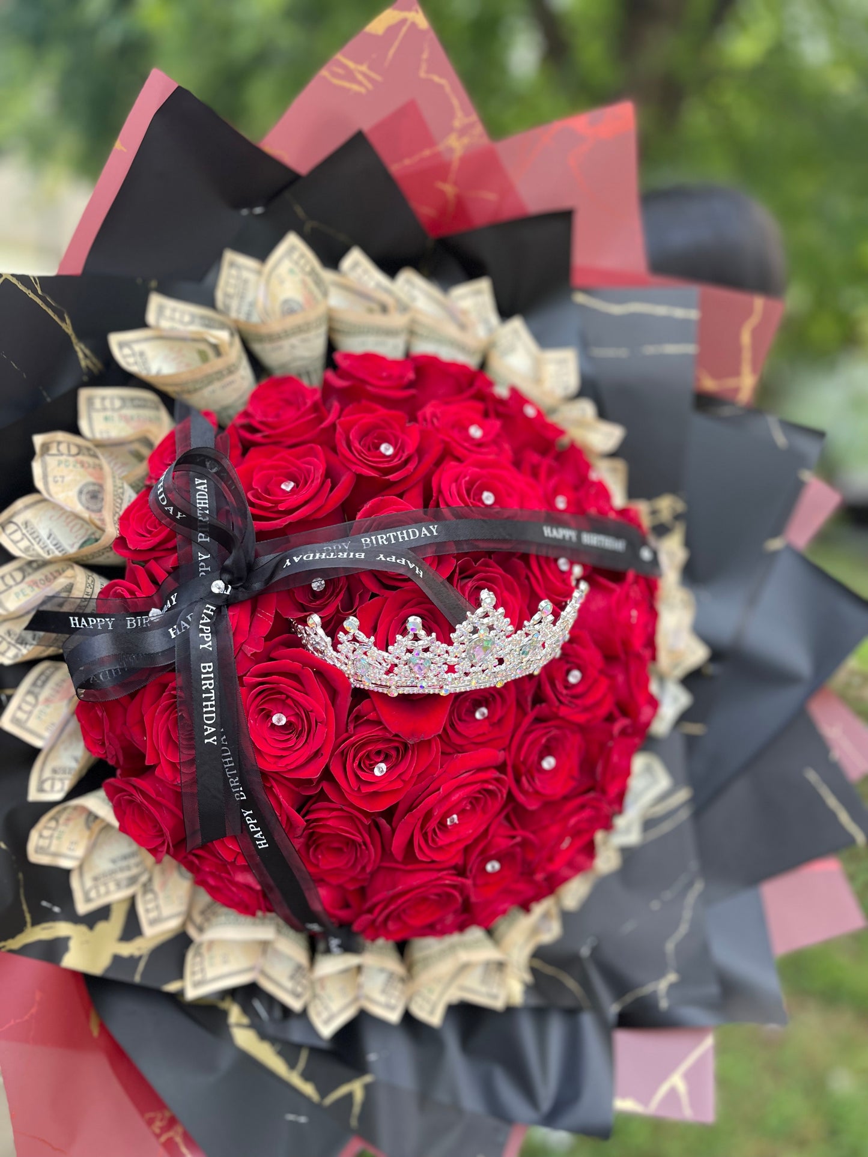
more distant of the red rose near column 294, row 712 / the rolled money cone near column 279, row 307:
rolled money cone
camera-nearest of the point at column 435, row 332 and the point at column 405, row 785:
point at column 405, row 785
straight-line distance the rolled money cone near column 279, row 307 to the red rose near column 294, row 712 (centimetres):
21.0
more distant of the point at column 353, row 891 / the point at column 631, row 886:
point at column 631, row 886
